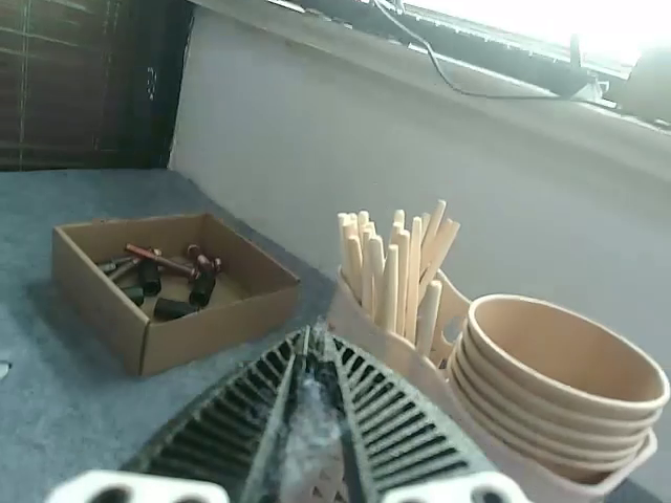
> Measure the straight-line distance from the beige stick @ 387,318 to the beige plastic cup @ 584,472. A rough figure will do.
Roughly 92 millimetres
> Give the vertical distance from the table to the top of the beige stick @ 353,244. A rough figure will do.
Roughly 176 millimetres
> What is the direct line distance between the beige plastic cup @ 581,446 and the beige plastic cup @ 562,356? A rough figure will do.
Roughly 61 millimetres
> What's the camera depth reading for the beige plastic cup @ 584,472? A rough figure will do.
Roughly 160 millimetres
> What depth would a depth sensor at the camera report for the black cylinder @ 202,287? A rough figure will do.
Roughly 432 millimetres
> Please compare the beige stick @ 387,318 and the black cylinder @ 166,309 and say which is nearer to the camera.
The beige stick
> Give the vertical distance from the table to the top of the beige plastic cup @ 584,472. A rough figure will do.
Roughly 156 millimetres
